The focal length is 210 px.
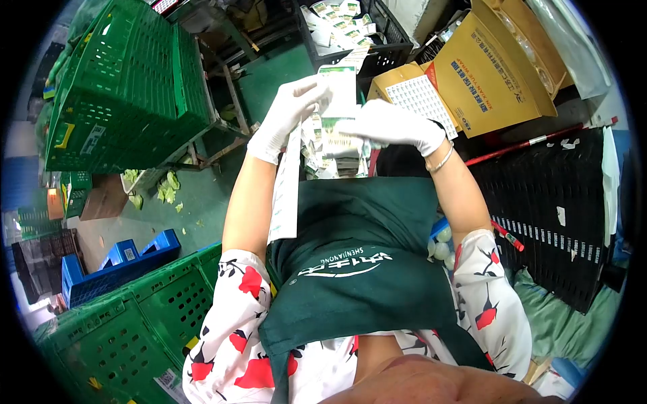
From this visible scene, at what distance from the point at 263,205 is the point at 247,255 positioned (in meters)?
0.089

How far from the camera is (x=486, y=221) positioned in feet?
0.886

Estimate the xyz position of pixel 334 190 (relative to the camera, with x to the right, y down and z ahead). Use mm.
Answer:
(36, -25, 511)

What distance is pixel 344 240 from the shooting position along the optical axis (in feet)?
1.367

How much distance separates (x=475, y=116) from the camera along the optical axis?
53.6 cm

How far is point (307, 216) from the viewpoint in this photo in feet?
1.682

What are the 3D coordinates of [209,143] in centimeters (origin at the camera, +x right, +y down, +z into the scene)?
(-71.6, -37.1, 117.9)

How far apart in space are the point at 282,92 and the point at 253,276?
0.278m

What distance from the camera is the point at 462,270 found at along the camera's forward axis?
24.6 cm

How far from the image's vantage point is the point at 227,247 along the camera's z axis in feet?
1.087

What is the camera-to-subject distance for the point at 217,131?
115.7 cm

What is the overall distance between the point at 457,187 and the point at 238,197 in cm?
35.2

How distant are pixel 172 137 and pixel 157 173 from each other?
2.835 feet

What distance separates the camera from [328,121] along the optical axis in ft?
1.006

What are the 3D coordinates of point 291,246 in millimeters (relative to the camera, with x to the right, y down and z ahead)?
(-73, 118, 521)

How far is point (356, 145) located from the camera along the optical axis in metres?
0.314

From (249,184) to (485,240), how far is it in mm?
400

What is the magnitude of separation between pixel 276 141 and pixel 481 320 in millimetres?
372
